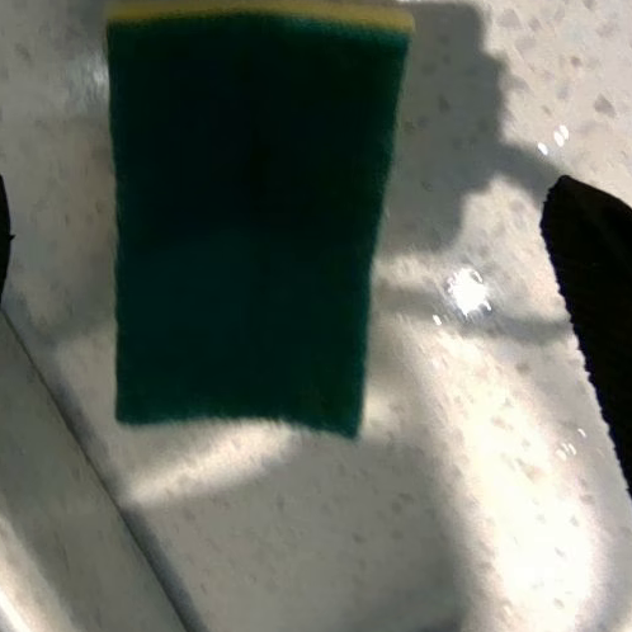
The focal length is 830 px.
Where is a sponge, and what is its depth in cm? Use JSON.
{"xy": [251, 78], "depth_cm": 16.6}
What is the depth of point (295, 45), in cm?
16.4
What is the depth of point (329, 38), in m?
0.16
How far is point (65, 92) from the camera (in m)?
0.18
